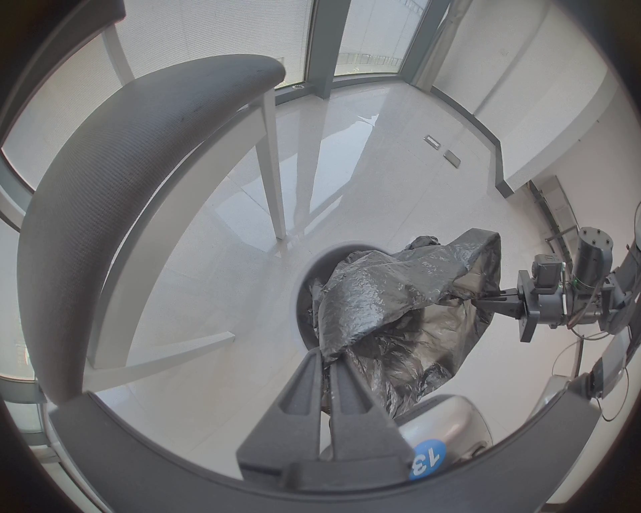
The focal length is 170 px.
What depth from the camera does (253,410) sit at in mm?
361

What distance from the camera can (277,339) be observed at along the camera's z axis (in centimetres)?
43.8

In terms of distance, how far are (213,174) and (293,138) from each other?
700mm

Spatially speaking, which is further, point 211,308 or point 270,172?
point 211,308

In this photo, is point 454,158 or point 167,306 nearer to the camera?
point 167,306

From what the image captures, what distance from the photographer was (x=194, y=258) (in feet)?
1.509

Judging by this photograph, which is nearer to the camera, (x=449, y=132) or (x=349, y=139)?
(x=349, y=139)

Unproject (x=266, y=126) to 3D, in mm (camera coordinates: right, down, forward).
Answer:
(-67, -166, 182)

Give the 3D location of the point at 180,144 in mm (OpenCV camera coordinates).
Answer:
(-85, -68, 75)

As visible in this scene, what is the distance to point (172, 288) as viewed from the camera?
1.382 ft

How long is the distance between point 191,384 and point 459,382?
2.953ft

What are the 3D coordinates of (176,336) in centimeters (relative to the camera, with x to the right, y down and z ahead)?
(-41.9, 23.1, 38.5)

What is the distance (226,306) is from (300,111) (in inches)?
38.73

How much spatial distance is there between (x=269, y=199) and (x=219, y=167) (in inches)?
7.73

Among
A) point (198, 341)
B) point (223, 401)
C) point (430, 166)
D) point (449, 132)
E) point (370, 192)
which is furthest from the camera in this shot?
point (449, 132)

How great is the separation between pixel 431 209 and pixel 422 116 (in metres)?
1.002

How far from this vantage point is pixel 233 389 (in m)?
0.371

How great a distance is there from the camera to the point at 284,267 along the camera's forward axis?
0.500m

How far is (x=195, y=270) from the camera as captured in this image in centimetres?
45.2

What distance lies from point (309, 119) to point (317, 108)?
0.146 meters

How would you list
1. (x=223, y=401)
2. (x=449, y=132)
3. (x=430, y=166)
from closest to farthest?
(x=223, y=401)
(x=430, y=166)
(x=449, y=132)

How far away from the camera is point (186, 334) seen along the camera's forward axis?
39.3 centimetres

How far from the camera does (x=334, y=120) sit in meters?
0.764
